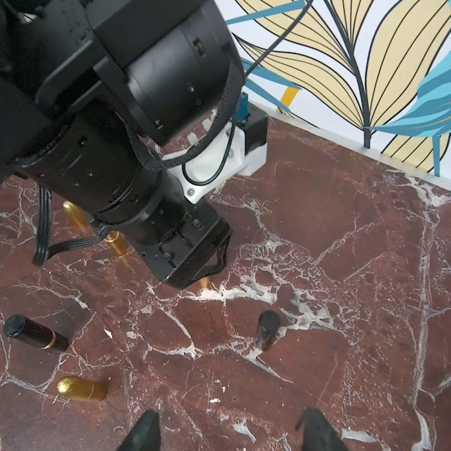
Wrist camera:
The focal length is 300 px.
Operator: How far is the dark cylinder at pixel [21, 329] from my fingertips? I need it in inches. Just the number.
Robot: 10
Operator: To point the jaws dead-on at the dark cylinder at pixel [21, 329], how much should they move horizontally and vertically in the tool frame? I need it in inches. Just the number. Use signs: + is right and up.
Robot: [-8, -4]
